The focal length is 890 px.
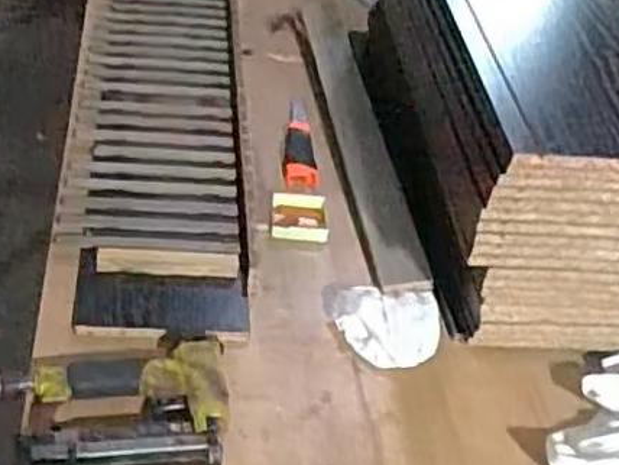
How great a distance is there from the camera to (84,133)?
1.117m

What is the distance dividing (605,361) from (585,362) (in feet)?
0.063

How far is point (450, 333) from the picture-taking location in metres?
0.957

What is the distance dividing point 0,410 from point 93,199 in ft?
1.081

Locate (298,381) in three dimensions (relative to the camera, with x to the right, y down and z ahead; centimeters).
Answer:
(-1.1, 14.7, 87.3)

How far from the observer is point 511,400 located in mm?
906

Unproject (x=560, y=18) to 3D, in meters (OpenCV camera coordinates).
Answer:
(0.412, -0.354, 1.552)

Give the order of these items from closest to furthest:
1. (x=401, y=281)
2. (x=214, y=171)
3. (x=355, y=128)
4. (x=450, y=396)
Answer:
1. (x=450, y=396)
2. (x=401, y=281)
3. (x=214, y=171)
4. (x=355, y=128)

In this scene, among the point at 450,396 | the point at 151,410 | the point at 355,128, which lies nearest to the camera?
the point at 151,410

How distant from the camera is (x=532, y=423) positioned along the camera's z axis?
0.887 metres

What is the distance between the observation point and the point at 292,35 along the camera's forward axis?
1416mm

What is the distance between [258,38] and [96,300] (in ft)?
2.303

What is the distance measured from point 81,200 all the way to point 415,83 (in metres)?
0.576

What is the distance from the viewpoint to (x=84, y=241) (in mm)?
962

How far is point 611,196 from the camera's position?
0.825m

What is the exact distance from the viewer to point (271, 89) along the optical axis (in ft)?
4.437

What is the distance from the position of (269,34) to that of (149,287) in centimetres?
64.9

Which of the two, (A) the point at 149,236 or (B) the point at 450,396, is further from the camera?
(A) the point at 149,236

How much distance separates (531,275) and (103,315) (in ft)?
1.384

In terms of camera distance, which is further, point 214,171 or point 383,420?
point 214,171

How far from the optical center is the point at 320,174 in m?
1.149

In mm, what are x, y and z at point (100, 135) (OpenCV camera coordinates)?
(-275, -128, 1149)

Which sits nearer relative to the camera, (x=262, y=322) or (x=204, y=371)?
(x=204, y=371)
